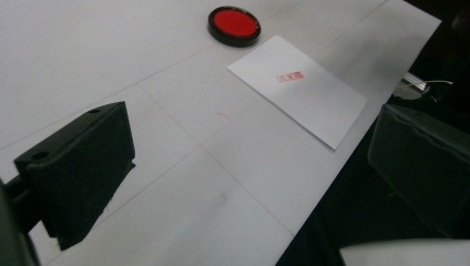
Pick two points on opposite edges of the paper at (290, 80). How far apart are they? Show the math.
Real size ≈ 14.4 cm
Opposite edges: (253, 52), (351, 125)
Apparent size = √((351 - 253)² + (125 - 52)²) = 122 px
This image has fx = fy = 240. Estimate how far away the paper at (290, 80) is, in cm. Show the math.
Depth = focal length × real size / apparent size = 240 × 14.4 / 122 = 28.3 cm
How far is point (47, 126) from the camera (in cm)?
19.1
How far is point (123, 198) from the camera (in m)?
0.175
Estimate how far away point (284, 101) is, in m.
0.265
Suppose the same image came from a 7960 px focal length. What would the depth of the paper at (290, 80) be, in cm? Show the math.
Depth = focal length × real size / apparent size = 7960 × 14.4 / 122 = 939.5 cm
